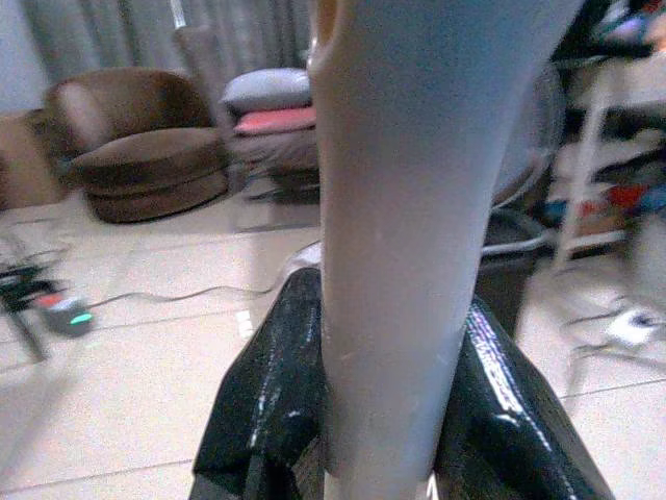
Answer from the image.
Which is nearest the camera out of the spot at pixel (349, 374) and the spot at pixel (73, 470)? spot at pixel (349, 374)
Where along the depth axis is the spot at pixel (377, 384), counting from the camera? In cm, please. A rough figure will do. 6
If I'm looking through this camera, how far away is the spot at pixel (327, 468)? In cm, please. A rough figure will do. 7
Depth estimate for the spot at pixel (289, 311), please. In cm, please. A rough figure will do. 7
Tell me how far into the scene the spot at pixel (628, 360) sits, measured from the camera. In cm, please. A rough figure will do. 101
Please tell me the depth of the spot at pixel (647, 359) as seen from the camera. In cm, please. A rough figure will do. 101
